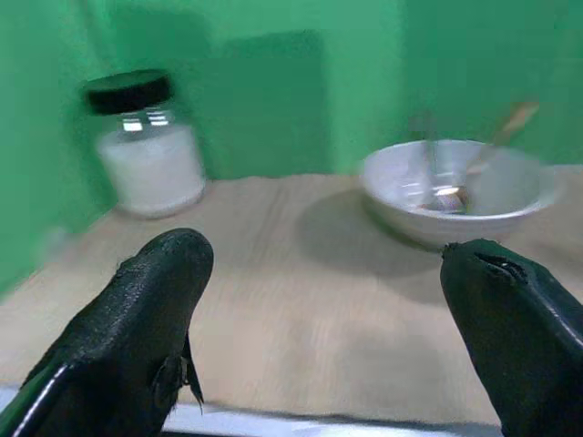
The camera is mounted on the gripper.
Operator: Camera distance of the point at (458, 282) (centimetres)?
Robot: 9.1
Operator: Give the depth of the point at (313, 34) relative to the camera. Report lengths in centimetres.
Robot: 40.0
Operator: Compute the depth of the point at (330, 217) in camera coordinates. Report lengths in centimetres.
Robot: 40.0
